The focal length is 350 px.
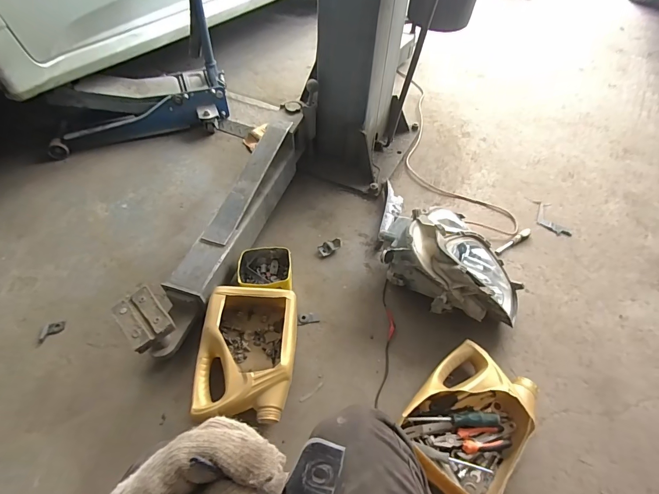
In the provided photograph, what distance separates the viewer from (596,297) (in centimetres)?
96.7

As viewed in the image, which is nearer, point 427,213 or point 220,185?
point 427,213

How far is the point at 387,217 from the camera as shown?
1.07 metres

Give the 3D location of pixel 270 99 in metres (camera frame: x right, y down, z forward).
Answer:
(-0.282, -0.705, 1.662)

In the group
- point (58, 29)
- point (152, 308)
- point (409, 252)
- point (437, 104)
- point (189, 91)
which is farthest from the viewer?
point (437, 104)

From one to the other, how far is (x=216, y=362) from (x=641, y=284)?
119.4cm

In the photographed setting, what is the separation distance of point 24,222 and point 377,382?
112.0 cm

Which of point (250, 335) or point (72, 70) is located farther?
point (72, 70)

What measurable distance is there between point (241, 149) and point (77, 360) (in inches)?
34.43

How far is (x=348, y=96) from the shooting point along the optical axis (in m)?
1.12

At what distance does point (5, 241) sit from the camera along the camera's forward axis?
3.265ft

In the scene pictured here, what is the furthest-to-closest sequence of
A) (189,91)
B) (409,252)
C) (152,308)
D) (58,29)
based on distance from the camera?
(189,91)
(58,29)
(409,252)
(152,308)

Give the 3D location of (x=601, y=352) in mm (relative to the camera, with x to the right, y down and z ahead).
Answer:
(687, 267, 877)

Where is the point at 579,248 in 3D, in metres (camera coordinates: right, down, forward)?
(0.786, 0.006, 1.095)

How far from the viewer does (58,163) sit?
4.197 ft

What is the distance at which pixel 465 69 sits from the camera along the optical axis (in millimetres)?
1862

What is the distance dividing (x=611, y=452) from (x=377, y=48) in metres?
1.14

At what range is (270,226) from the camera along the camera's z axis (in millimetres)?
1105

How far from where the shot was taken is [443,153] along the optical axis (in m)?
1.40

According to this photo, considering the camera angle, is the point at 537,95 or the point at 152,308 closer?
the point at 152,308

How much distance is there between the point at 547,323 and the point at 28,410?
124.4 centimetres

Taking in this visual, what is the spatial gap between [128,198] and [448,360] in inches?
43.20

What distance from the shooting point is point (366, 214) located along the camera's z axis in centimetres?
114.5
